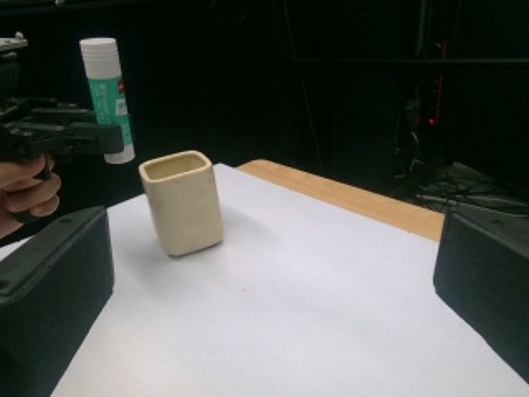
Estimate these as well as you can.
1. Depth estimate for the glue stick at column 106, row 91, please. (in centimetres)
It's roughly 27.4 centimetres from the lens.
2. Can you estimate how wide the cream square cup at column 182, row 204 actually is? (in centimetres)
Something like 8.2 centimetres.
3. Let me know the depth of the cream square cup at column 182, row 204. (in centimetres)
Maybe 41.8 centimetres.
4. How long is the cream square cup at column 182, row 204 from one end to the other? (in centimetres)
13.2 centimetres end to end.
